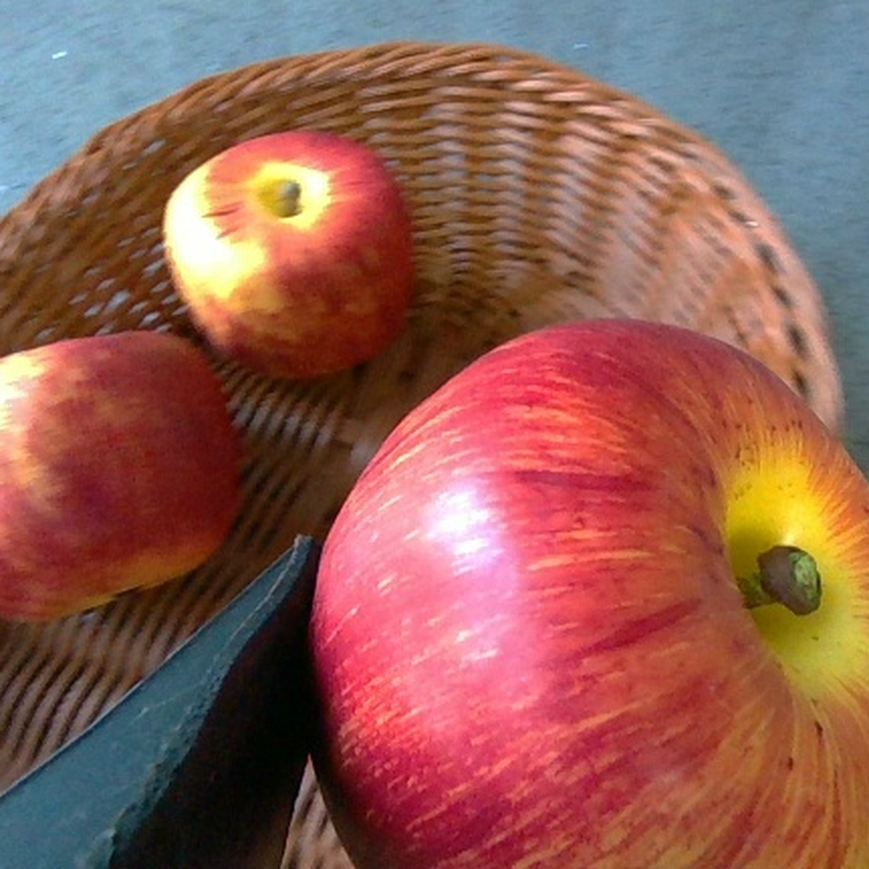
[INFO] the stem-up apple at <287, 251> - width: 6.8 cm
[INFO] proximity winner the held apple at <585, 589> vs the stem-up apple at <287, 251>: the held apple
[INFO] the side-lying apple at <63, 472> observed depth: 17.1 cm
